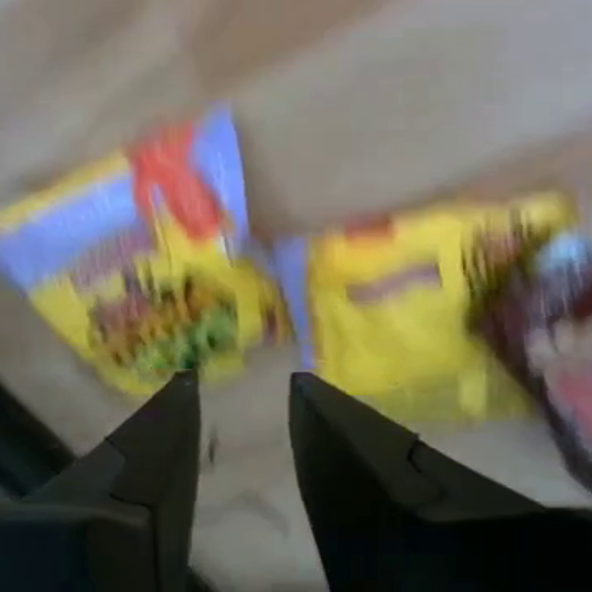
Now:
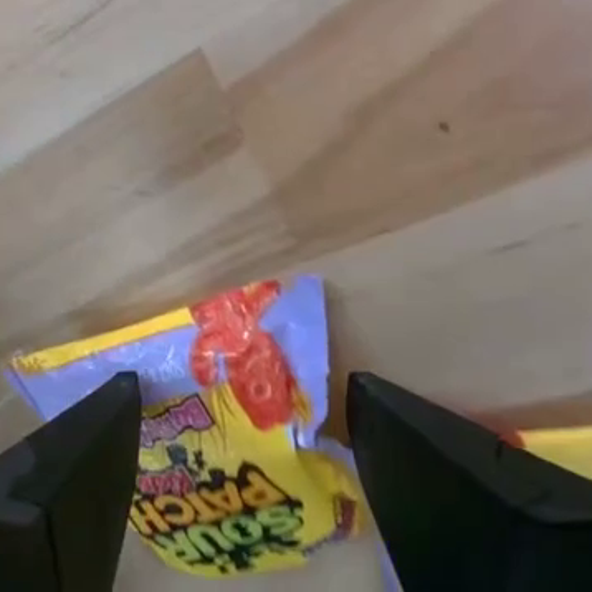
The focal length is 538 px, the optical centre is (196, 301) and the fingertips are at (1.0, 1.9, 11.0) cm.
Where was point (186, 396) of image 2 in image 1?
[133, 229]
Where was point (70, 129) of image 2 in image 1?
out of view
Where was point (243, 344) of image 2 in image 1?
[173, 175]
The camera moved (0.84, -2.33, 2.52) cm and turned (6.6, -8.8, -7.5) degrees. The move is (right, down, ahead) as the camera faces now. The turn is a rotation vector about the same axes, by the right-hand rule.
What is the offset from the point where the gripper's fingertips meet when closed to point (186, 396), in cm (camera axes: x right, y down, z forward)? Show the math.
Same point in image 1: (133, 229)
Lens distortion: small
Without the rotation = (133, 229) rotated by (-6.6, 8.8, 7.5) degrees = (222, 289)
Shift in y = 289 - 396 = -107 px
Pixels from centre = 289 - 301 = -12 px
Depth = (focal length × move down - pixels from centre × move ahead) / shift = (538 × (-2.33) - (-12) × 2.52) / (-107) = (-1253.54 - (-30.24)) / (-107) = -1223.3 / (-107) = 11.4 cm
Right of the camera = (x - centre x) × depth / focal length = (186 - 196) × 11.4 / 538 = -0.2 cm
Down from the camera = (y - centre y) × depth / focal length = (396 - 301) × 11.4 / 538 = 2.0 cm
From the fingertips = (right, down, depth) - fingertips = (-0.2, 2.0, 11.4) - (1.0, 1.9, 11.0) = (-1.2, 0.1, 0.4) cm
Between the fingers? yes
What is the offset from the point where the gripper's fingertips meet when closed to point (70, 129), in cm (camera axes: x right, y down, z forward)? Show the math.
Same point in image 1: out of view, so can't triangulate
Depth ≈ 10.7 cm
Right of the camera = (x - centre x) × depth / focal length = (70 - 196) × 10.7 / 538 = -2.5 cm
Down from the camera = (y - centre y) × depth / focal length = (129 - 301) × 10.7 / 538 = -3.4 cm
From the fingertips = (right, down, depth) - fingertips = (-2.5, -3.4, 10.7) - (1.0, 1.9, 11.0) = (-3.5, -5.3, -0.3) cm
Between the fingers? no
